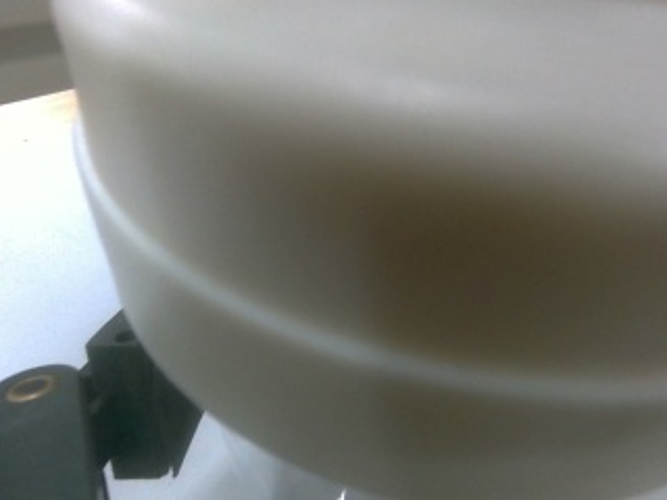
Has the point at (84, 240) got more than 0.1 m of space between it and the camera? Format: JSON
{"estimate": true}
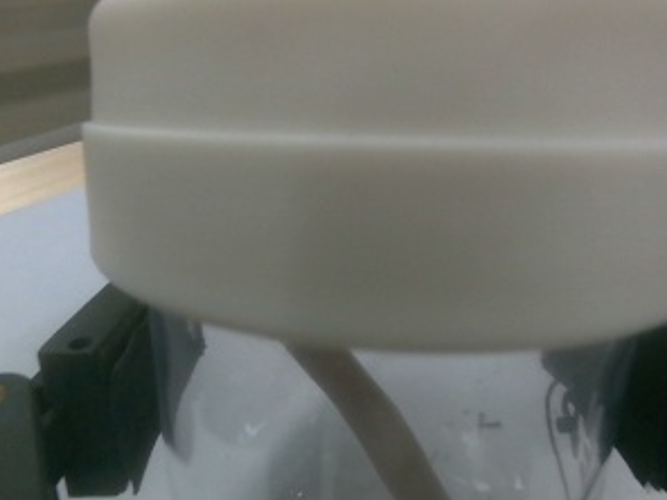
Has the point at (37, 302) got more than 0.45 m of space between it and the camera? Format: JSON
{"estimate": false}
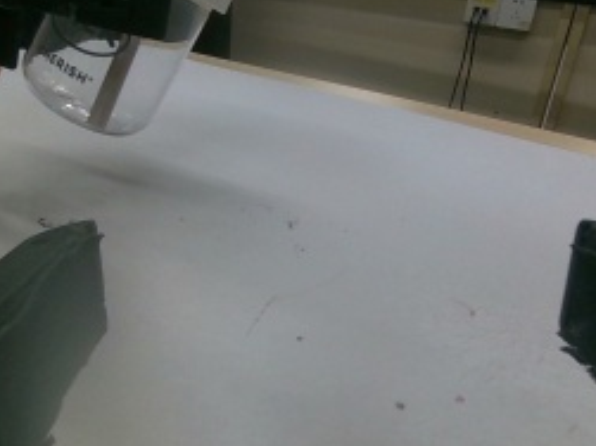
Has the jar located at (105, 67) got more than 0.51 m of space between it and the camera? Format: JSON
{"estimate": false}
